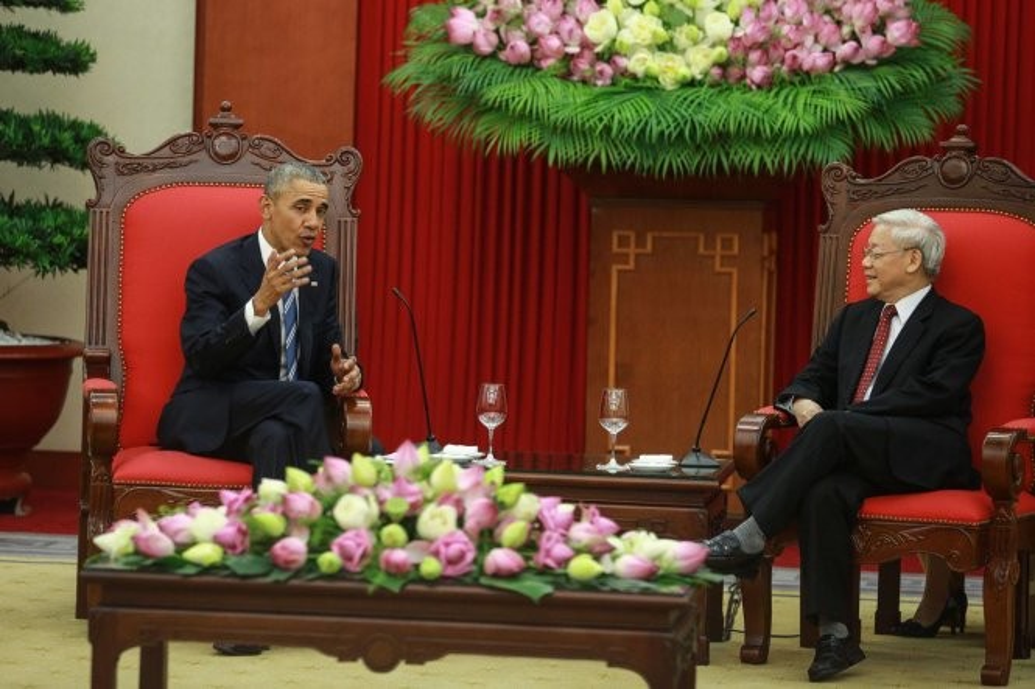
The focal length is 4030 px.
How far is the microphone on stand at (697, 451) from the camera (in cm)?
967.2
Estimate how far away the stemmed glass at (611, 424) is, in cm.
943.7
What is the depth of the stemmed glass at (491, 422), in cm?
951.6
